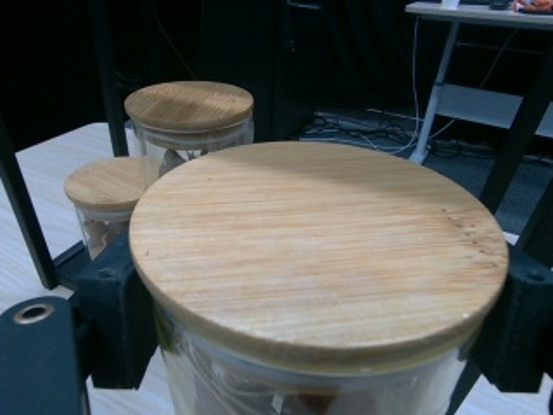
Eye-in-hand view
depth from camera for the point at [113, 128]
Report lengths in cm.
I'd say 31.9 cm.
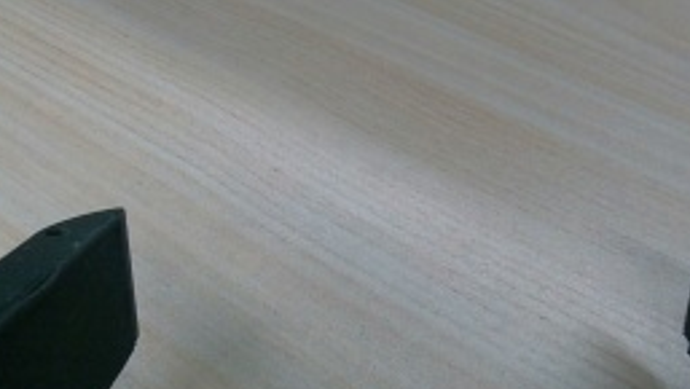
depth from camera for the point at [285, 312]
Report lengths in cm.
I'd say 11.2 cm.
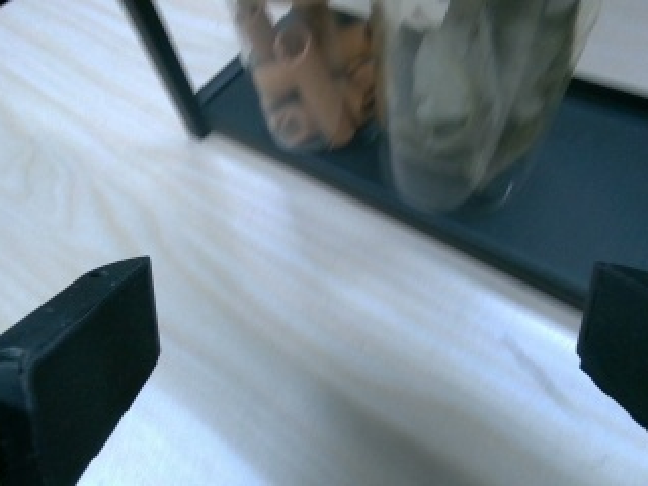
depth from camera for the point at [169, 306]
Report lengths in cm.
I'd say 19.5 cm.
